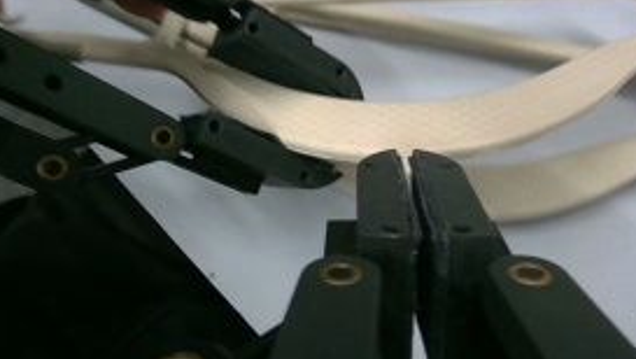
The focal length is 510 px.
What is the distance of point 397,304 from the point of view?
0.073 meters

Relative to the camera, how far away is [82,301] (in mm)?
283

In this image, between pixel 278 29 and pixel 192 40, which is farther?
pixel 192 40

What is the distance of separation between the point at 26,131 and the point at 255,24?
0.055 meters

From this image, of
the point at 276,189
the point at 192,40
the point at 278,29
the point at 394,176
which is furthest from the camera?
the point at 276,189

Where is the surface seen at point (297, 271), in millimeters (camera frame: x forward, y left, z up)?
(159, 6, -28)

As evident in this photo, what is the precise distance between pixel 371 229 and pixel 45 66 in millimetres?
73

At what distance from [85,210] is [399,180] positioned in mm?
265

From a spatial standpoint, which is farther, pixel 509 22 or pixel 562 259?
pixel 509 22

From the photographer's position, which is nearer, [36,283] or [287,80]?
[287,80]

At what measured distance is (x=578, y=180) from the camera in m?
0.144

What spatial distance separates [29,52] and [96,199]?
221 millimetres

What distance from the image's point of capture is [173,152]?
11.6cm

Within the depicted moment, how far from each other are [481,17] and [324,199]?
8.8cm

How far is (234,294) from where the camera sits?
6.32 inches

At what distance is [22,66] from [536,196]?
13.1 centimetres

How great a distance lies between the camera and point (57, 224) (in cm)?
30.9

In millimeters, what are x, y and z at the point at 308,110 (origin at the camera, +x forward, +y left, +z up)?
(114, 2, 15)

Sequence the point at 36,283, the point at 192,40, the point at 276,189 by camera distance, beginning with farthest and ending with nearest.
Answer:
the point at 36,283, the point at 276,189, the point at 192,40

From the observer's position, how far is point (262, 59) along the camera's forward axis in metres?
0.130

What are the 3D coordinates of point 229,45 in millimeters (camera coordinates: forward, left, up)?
(129, 22, 34)

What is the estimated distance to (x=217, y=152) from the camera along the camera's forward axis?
0.397 ft

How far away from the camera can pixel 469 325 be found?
73mm
